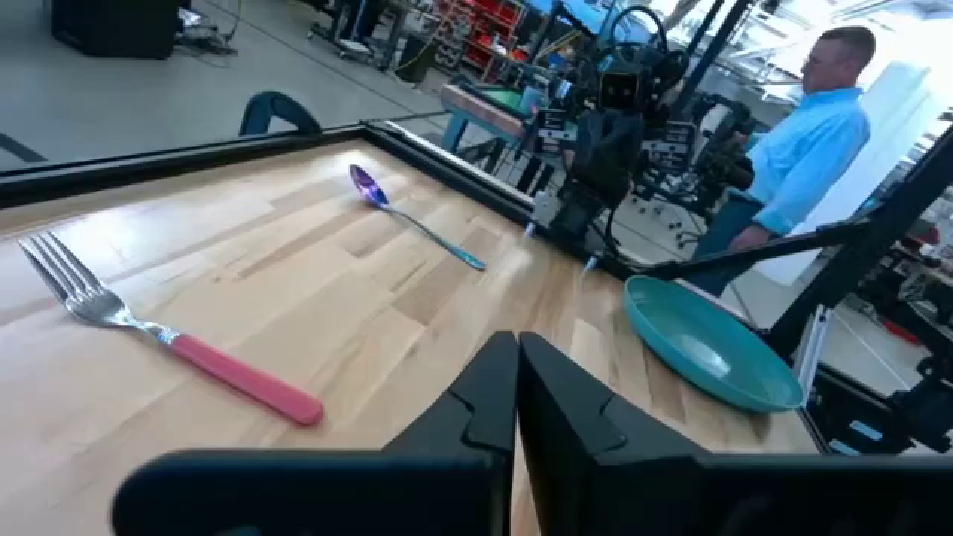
Q1. Seen from the wrist camera, if the arm fetches the pink handle and brings it back to the gripper's starting point, is the trip back a move to the left?
A1. no

Q2. To push the pink handle away from the gripper, which side of it should your hand go on, left or right, as seen from the camera?
A2. right

